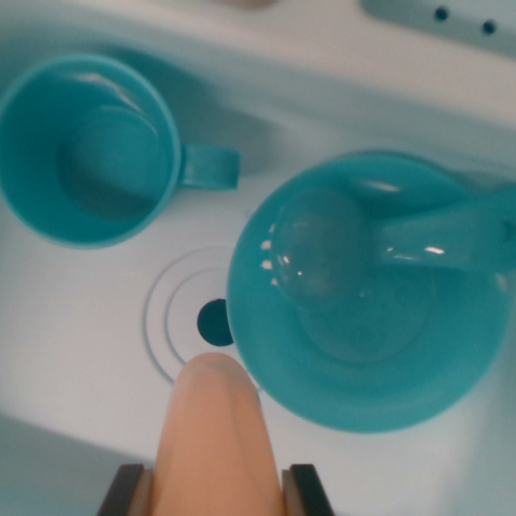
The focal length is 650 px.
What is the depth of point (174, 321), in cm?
24.8
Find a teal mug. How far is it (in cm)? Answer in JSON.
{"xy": [88, 156], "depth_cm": 24.0}
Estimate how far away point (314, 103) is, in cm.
21.0
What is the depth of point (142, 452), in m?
0.250
